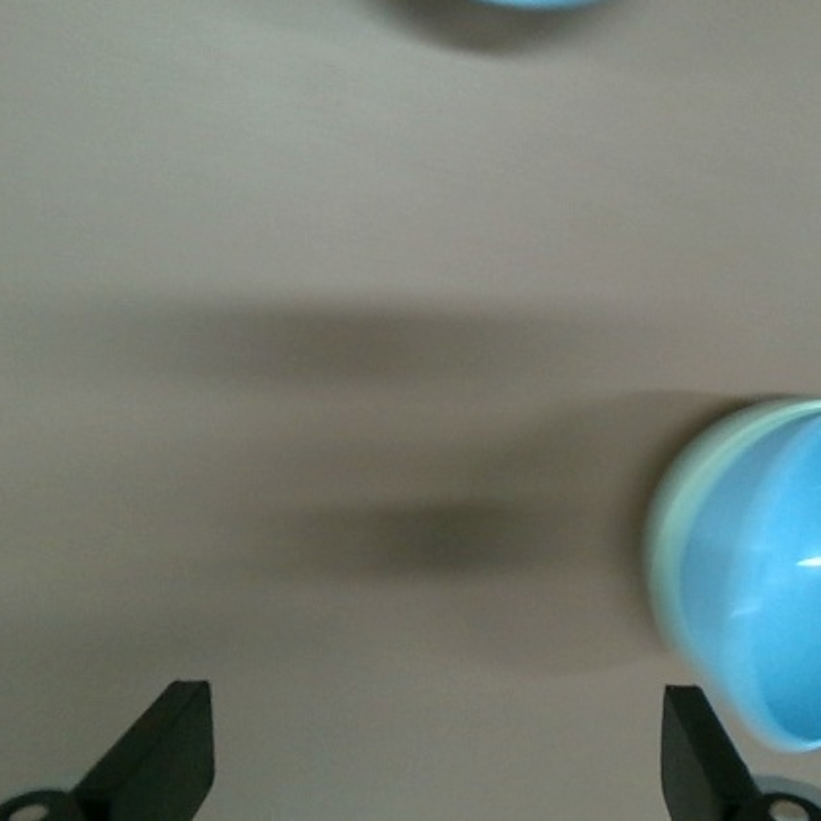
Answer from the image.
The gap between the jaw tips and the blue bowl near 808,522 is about 0.233 metres.
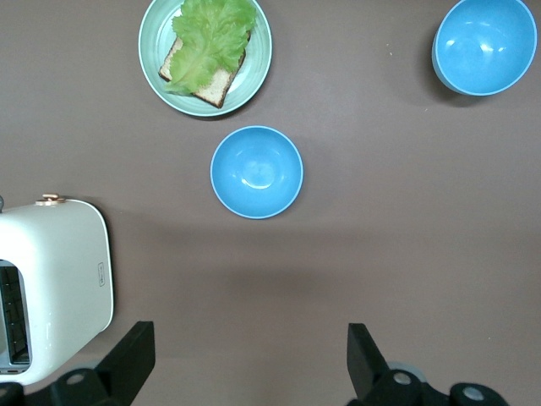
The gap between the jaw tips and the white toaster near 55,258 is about 0.371 metres.
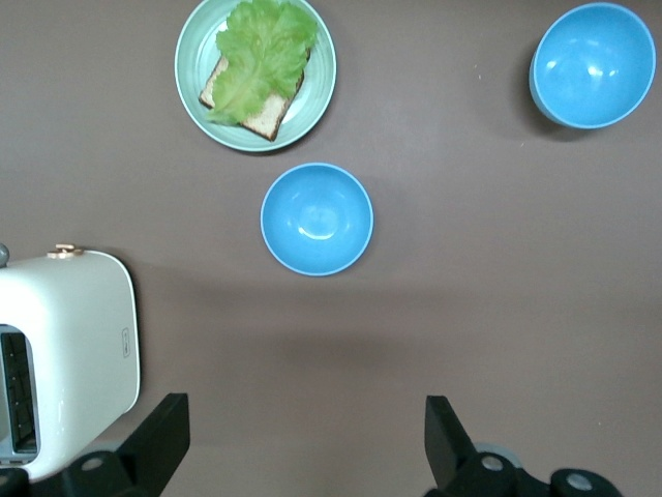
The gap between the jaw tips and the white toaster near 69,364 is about 0.369 metres.
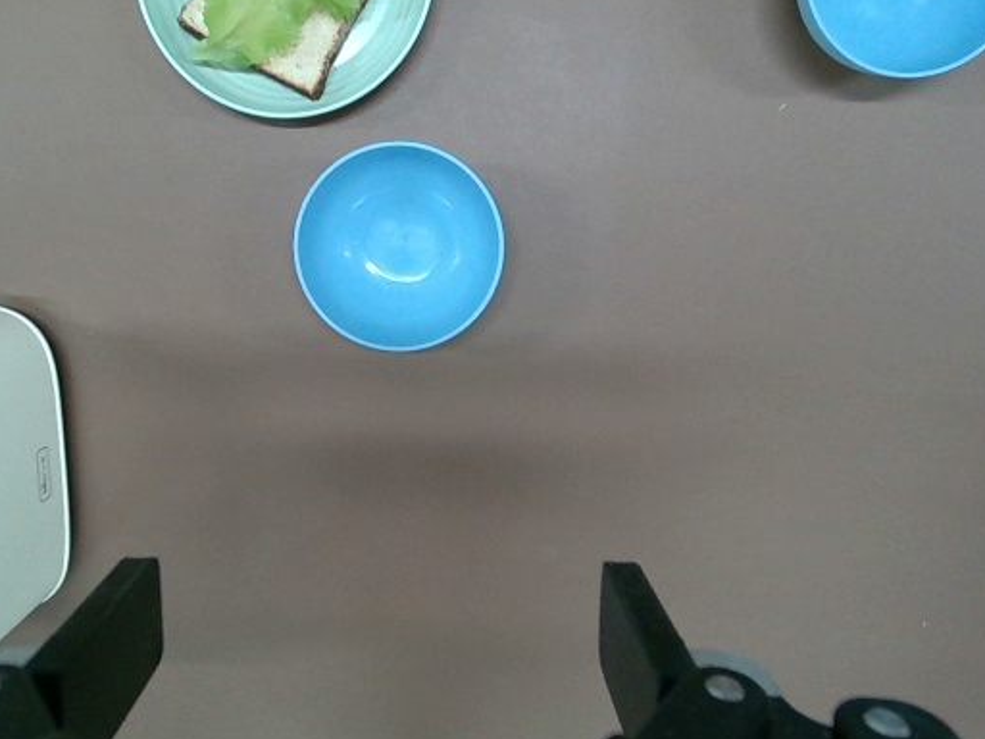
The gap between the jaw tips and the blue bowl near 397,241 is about 0.369 metres.
